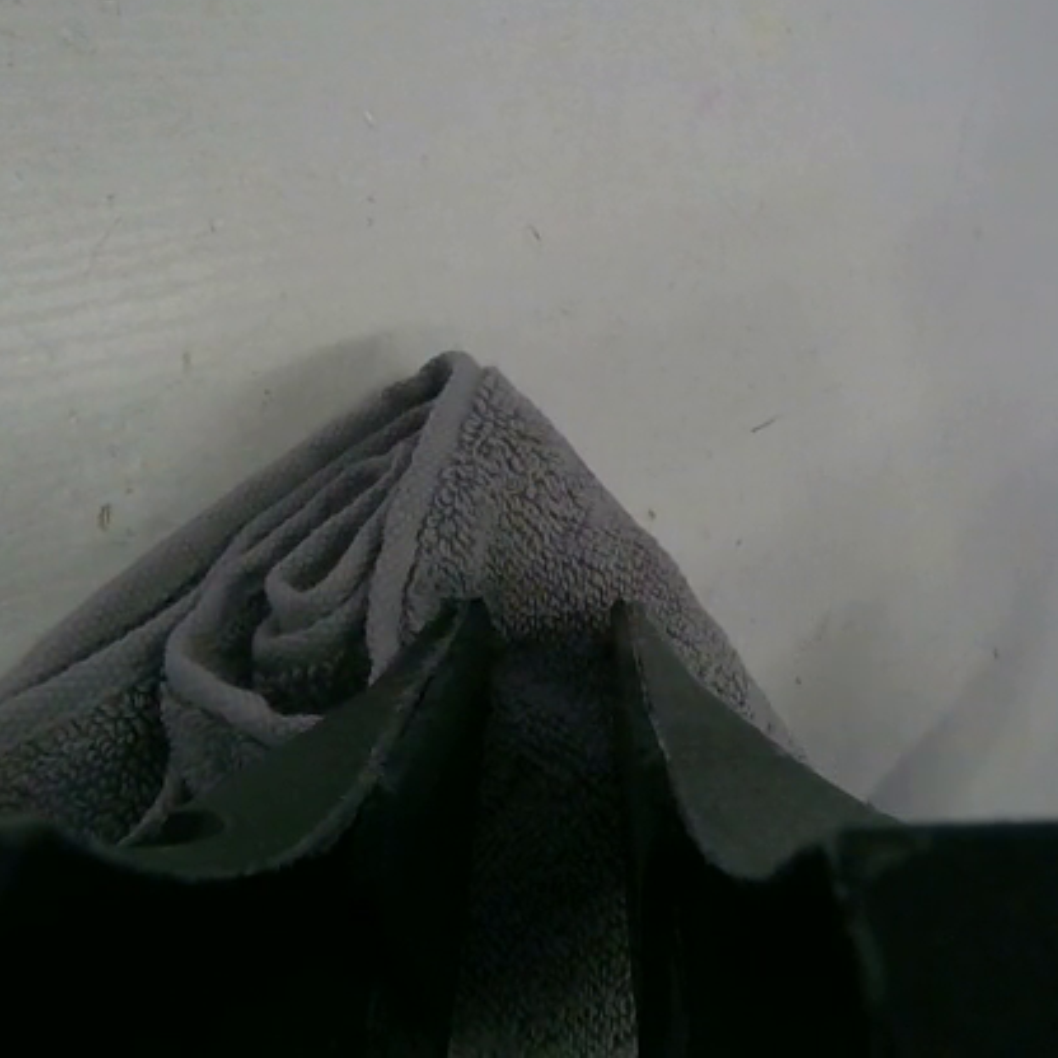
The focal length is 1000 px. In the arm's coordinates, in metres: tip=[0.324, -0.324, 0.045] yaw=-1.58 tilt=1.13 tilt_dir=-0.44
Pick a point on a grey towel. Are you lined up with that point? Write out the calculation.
Grey towel: at (438, 497)
Where the gripper would land if lowered straight down: (549, 619)
Offset right in the picture ≈ -0.016 m
Offset up in the picture ≈ 0.018 m
Picture right, in the arm's axes = (cos(yaw), sin(yaw)) = (cos(-1.58), sin(-1.58)) = (-0.009, -1.000)
Picture up, in the arm's axes = (-sin(yaw), cos(yaw)) = (1.000, -0.009)
Move = offset right × picture right + offset up × picture up = -0.016 × (-0.009, -1.000) + 0.018 × (1.000, -0.009) = (0.018, 0.016) m
Target = tip + move = (0.324, -0.324) + (0.018, 0.016) = (0.342, -0.308) m
Distance to move = √(0.018² + 0.016²) = 0.024 m
Lined up (within 0.02 m)? 0.024 ≥ 0.02, so no
